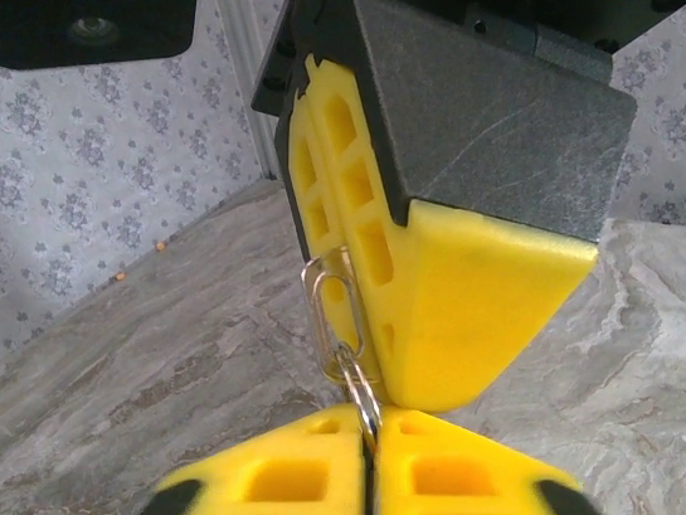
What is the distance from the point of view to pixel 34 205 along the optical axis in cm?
60.7

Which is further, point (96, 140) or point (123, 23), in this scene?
point (96, 140)

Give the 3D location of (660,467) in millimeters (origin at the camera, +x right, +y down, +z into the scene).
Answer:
(224, 148, 340)

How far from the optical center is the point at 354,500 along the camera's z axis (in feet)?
0.200

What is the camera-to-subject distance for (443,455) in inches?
2.80

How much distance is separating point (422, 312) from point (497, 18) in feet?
0.187

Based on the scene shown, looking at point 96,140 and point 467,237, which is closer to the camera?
point 467,237

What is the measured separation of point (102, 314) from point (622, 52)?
71.0 cm

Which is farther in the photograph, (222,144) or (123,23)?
(222,144)

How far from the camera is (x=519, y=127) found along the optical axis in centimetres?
7.7

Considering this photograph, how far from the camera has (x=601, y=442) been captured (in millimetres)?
364

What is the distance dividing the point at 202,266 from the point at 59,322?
0.182 metres

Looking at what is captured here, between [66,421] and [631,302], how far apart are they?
0.559 metres

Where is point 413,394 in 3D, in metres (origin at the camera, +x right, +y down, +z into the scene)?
(0.012, 0.023, 0.083)

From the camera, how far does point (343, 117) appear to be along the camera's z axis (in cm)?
8.7

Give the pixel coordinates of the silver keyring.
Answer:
(360,387)

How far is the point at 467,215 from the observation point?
0.070m

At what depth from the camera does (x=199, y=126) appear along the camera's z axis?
0.803 metres
